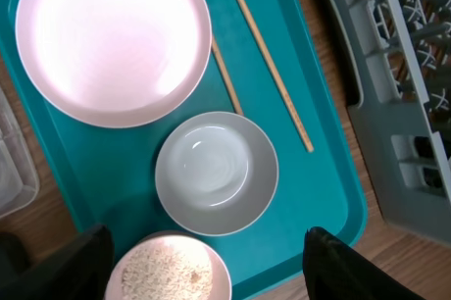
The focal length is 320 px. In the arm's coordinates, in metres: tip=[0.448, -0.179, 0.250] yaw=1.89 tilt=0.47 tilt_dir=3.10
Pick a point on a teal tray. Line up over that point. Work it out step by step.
Teal tray: at (101, 159)
Where the gripper would land: (168, 157)
Gap right in the picture ≈ -0.068 m
Gap up in the picture ≈ -0.004 m
Picture right, in the arm's axes = (cos(yaw), sin(yaw)) = (cos(1.89), sin(1.89)) = (-0.314, 0.949)
Picture up, in the arm's axes = (-sin(yaw), cos(yaw)) = (-0.949, -0.314)
Move = gap right · picture right + gap up · picture up = -0.068 · (-0.314, 0.949) + (-0.004) · (-0.949, -0.314) = (0.025, -0.063) m
New position = tip + move = (0.448, -0.179) + (0.025, -0.063) = (0.473, -0.242) m
Distance to move = √(0.025² + (-0.063)²) = 0.068 m
Lined up already (within 0.02 m)? 0.068 ≥ 0.02, so no
